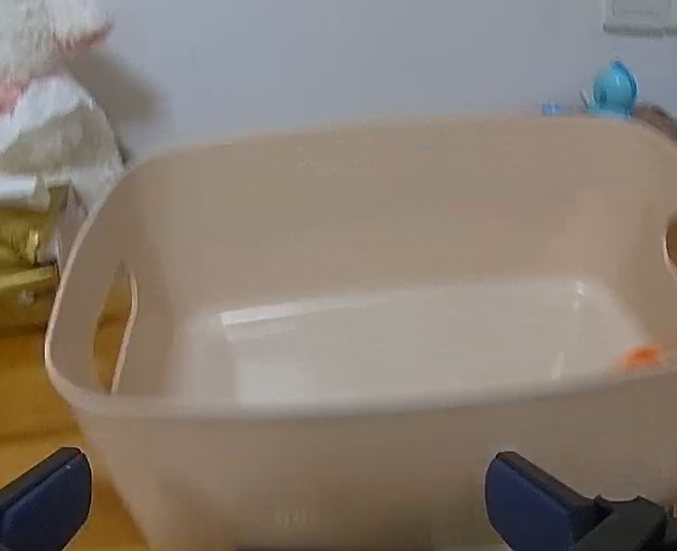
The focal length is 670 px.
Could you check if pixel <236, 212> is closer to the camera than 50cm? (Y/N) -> Y
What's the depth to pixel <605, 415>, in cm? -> 20.0cm
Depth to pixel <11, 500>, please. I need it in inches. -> 4.0in
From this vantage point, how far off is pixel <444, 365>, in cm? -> 36.0cm
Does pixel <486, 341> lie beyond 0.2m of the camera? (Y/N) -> Y
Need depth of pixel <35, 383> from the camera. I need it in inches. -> 14.6in
